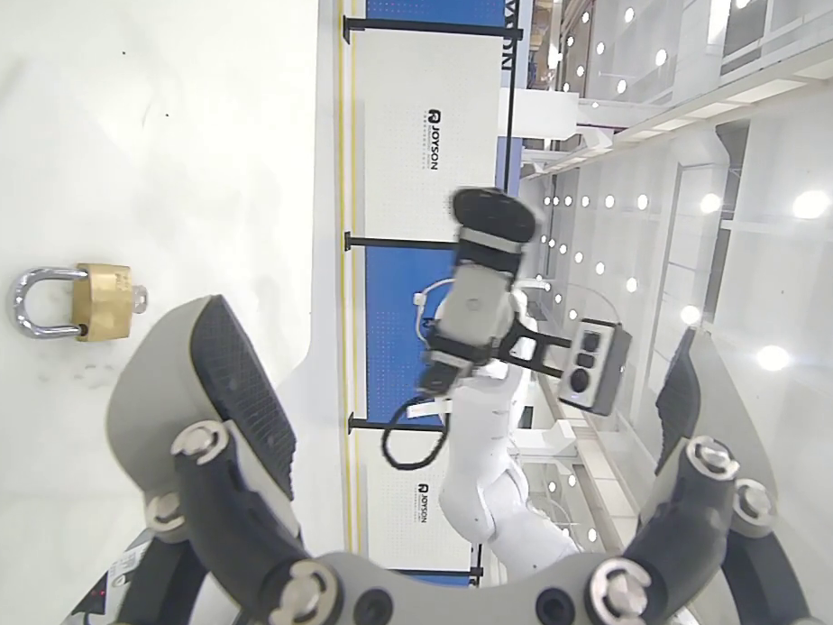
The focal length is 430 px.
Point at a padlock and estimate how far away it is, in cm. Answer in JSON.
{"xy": [105, 297], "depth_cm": 25.5}
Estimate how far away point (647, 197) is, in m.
10.236
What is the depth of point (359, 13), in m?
2.707
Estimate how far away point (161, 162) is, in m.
0.305
